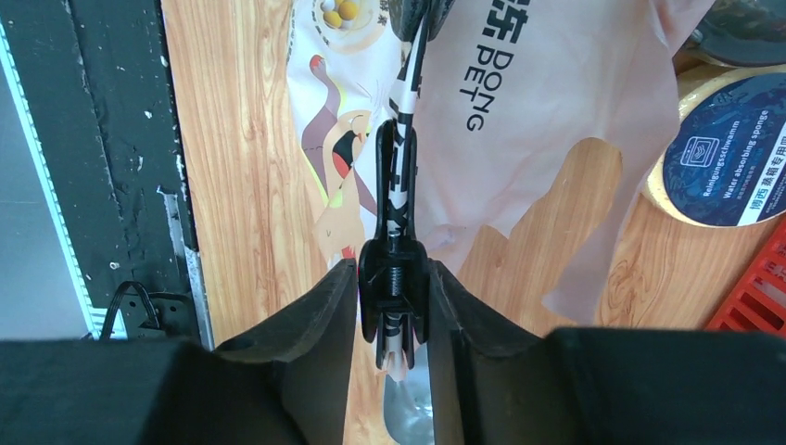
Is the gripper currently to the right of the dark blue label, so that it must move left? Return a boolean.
false
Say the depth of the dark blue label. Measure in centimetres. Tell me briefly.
Close to 24.1 cm.
